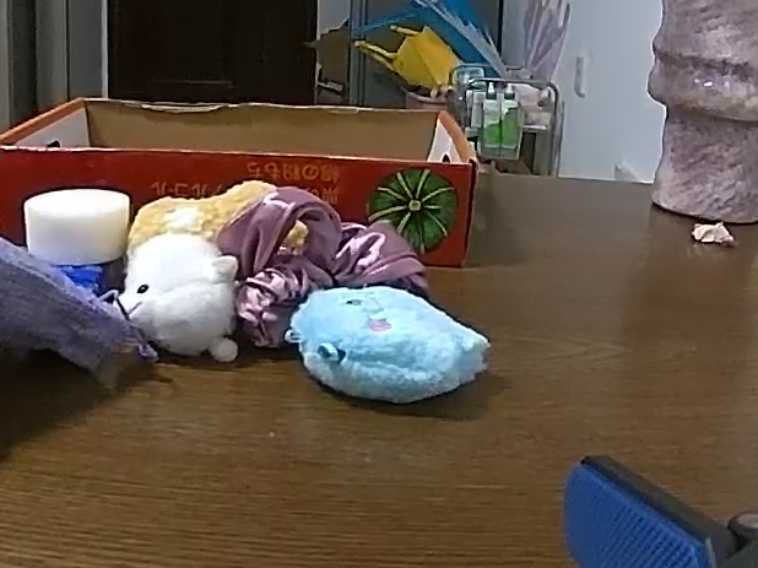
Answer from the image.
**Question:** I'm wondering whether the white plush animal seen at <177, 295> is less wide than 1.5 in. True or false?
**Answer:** False

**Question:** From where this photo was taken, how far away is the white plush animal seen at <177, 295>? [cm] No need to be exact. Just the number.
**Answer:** 45

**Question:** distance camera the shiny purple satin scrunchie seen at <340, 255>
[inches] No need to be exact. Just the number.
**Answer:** 20

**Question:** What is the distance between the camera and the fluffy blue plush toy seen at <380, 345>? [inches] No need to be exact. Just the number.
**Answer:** 16

